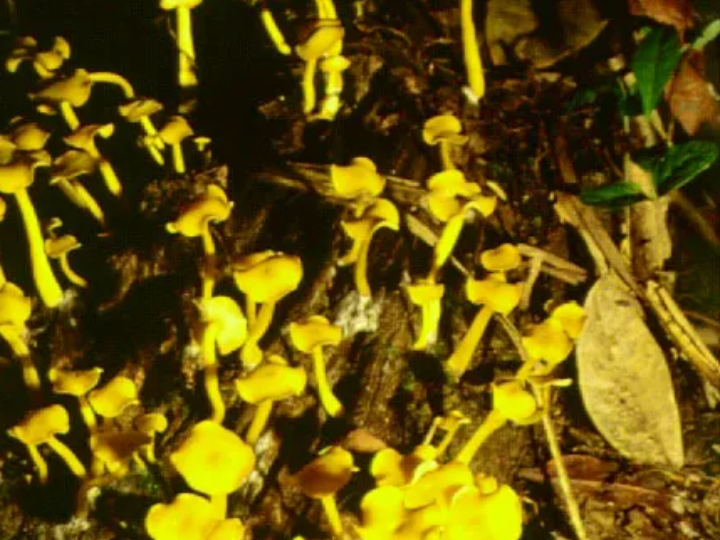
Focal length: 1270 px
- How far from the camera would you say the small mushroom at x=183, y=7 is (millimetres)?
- 498 mm
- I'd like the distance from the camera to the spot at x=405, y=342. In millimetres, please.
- 476 mm
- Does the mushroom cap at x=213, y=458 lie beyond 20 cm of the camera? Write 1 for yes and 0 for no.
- 1
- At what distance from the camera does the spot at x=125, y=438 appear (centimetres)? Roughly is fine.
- 43 cm
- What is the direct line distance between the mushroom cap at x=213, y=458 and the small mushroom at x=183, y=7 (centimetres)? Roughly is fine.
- 20 cm
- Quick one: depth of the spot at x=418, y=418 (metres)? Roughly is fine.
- 0.47 m
